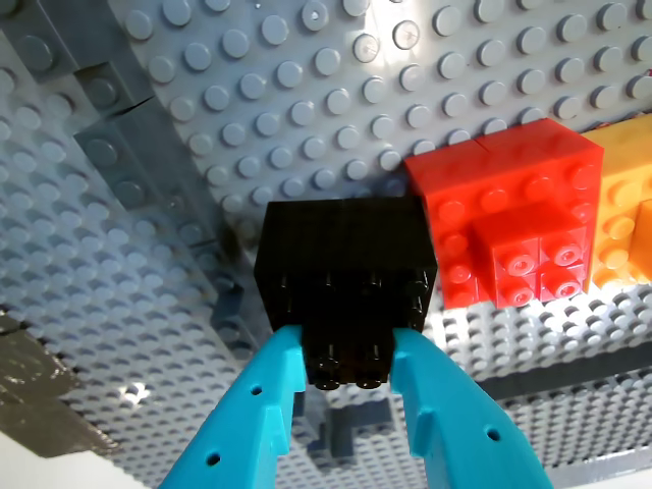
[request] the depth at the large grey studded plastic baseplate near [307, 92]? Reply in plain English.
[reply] Somewhere near 68 mm.
